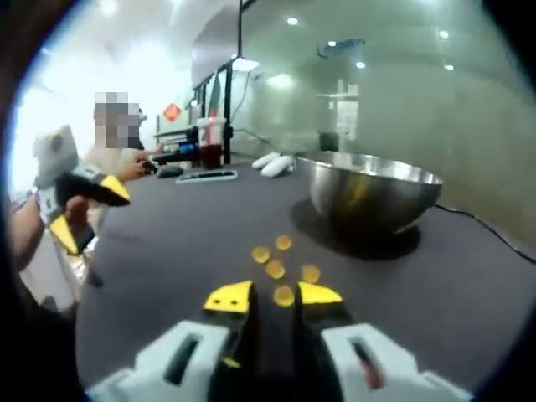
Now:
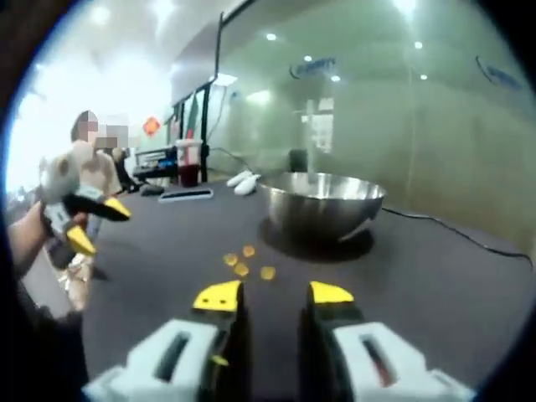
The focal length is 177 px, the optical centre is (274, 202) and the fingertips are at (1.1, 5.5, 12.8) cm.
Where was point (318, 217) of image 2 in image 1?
[369, 200]
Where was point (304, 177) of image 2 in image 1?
[347, 157]
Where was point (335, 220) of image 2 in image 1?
[389, 206]
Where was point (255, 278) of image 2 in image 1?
[291, 280]
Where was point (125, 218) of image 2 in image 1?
[125, 201]
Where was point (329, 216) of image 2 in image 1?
[383, 200]
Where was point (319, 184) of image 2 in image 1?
[365, 166]
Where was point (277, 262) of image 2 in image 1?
[319, 258]
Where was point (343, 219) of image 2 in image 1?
[399, 205]
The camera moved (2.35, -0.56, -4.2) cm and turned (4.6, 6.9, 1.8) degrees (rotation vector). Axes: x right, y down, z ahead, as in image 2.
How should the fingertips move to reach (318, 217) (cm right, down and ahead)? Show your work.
Match in image 1: (369, 200)
Lens distortion: too large to triangulate
Depth by eye ≈ 18.7 cm
Right of the camera ≈ 4.8 cm
Down from the camera ≈ 1.6 cm
Offset = (right, down, depth) - fingertips = (4.8, 1.6, 18.7) - (1.1, 5.5, 12.8) = (3.7, -3.9, 5.9) cm
Between the fingers? no
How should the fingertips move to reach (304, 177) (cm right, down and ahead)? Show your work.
Match in image 1: (347, 157)
Lens distortion: too large to triangulate
Depth by eye ≈ 34.8 cm
Right of the camera = (x - centre x) · depth / focal length = (304 - 274) · 34.8 / 177 = 5.9 cm
Down from the camera = (y - centre y) · depth / focal length = (177 - 202) · 34.8 / 177 = -4.9 cm
Offset = (right, down, depth) - fingertips = (5.9, -4.9, 34.8) - (1.1, 5.5, 12.8) = (4.8, -10.4, 22.0) cm
Between the fingers? no
